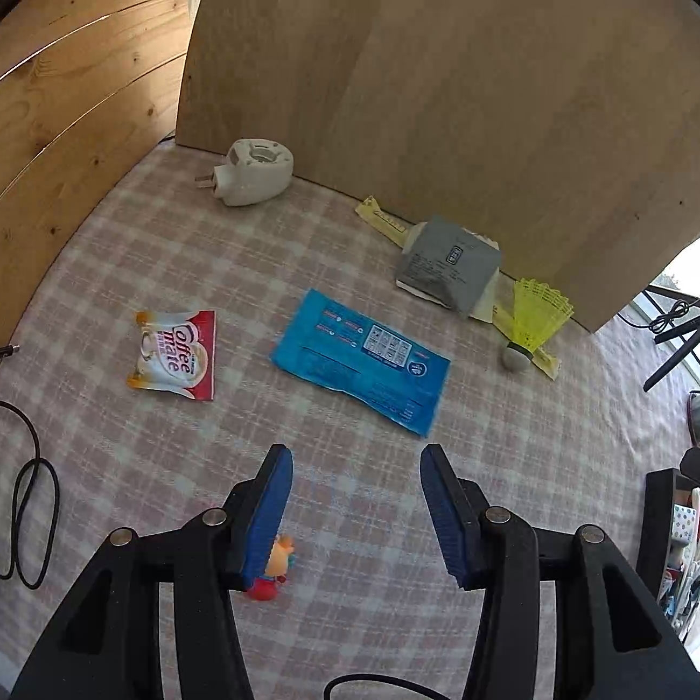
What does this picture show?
A two-fingered gripper is held over a checked cloth with several packets, a shuttlecock, a white plug-in device and a small toy figure on it.
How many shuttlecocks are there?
There is one shuttlecock.
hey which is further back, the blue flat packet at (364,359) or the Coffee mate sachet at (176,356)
blue flat packet
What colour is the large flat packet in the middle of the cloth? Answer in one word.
Blue
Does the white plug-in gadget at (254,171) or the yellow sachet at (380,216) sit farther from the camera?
yellow sachet
